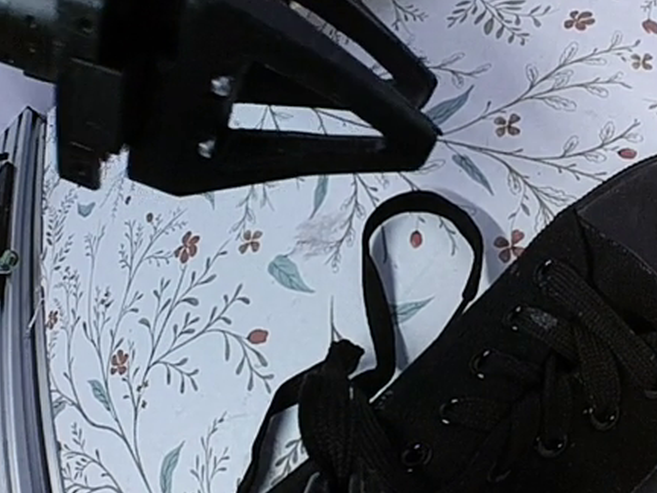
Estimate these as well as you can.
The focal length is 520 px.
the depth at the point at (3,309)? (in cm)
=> Around 36.8 cm.
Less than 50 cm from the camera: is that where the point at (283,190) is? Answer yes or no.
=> Yes.
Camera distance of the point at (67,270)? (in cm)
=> Around 34.3 cm.
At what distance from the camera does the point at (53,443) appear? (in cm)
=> Around 26.9 cm.
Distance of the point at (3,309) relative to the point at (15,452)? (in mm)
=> Around 135 mm.
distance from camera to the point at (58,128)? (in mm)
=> Around 124 mm.
